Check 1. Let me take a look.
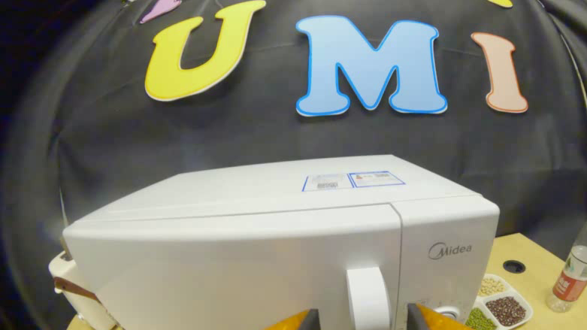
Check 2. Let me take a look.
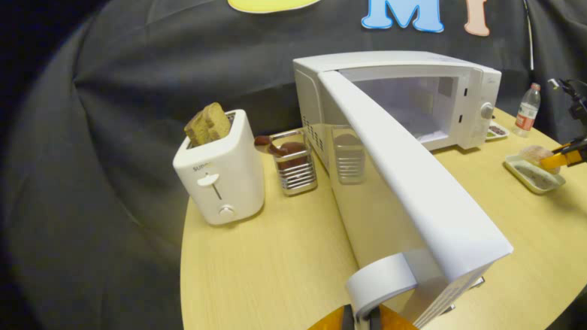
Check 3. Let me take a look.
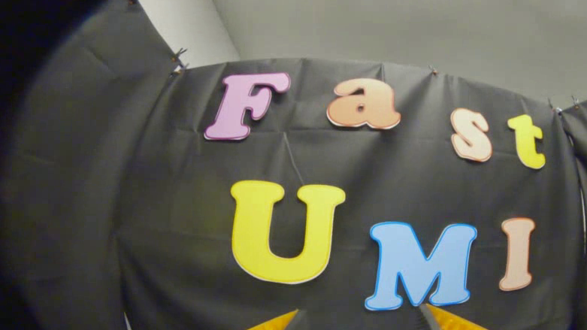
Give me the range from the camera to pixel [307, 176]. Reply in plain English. Pixel [307, 176] lies at roughly 74.6 cm from the camera.
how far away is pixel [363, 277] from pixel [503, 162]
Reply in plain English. The real-world distance between pixel [503, 162] and pixel [363, 277] is approximately 73.7 cm.
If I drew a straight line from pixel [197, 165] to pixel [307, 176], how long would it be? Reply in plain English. Between pixel [197, 165] and pixel [307, 176], the distance is 38.9 cm.
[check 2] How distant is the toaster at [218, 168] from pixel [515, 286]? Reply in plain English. In the real scene, pixel [515, 286] and the toaster at [218, 168] are separated by 53.0 cm, point to point.
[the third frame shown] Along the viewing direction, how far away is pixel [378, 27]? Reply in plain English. Pixel [378, 27] appears at a camera distance of 175.9 cm.
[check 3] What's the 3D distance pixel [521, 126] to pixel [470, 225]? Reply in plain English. Between pixel [521, 126] and pixel [470, 225], the distance is 65.0 cm.
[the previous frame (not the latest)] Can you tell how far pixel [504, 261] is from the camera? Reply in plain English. Pixel [504, 261] has a depth from the camera of 24.8 cm.
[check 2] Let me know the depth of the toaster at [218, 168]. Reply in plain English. The range from the camera to the toaster at [218, 168] is 38.1 cm.
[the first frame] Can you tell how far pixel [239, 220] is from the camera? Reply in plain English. Pixel [239, 220] sits 15.1 cm from the camera.
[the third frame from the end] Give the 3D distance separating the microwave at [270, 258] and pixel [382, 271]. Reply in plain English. The Euclidean distance from the microwave at [270, 258] to pixel [382, 271] measures 7.2 cm.
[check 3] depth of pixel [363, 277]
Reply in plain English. The distance from the camera to pixel [363, 277] is 60.8 cm.
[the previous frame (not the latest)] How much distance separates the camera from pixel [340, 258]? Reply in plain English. The distance from the camera to pixel [340, 258] is 35.0 cm.
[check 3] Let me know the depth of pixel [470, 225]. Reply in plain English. The distance from the camera to pixel [470, 225] comes out to 60.7 cm.
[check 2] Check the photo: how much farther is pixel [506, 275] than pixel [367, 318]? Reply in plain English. Pixel [506, 275] sits deeper in the scene than pixel [367, 318], by 12.3 cm.
